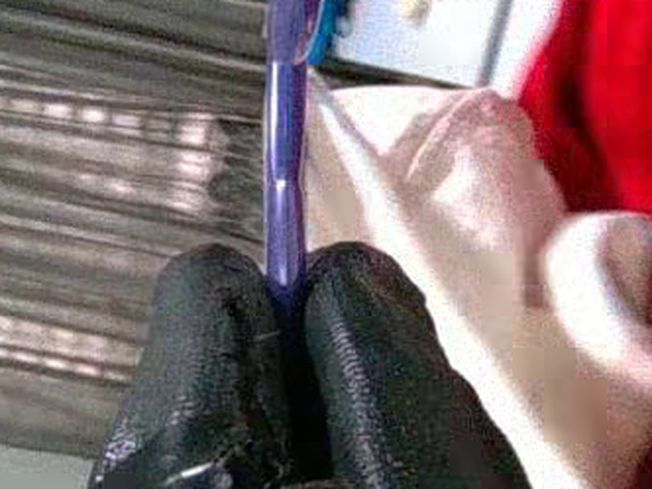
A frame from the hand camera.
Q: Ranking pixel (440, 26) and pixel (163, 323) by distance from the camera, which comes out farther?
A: pixel (440, 26)
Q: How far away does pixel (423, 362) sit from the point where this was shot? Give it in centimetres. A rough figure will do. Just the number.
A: 7
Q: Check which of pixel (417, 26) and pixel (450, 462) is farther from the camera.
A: pixel (417, 26)
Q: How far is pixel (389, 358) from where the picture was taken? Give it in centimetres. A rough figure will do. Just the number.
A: 7
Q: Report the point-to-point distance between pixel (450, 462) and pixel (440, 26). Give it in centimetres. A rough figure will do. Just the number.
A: 75
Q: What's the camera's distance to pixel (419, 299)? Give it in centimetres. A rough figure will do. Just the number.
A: 9
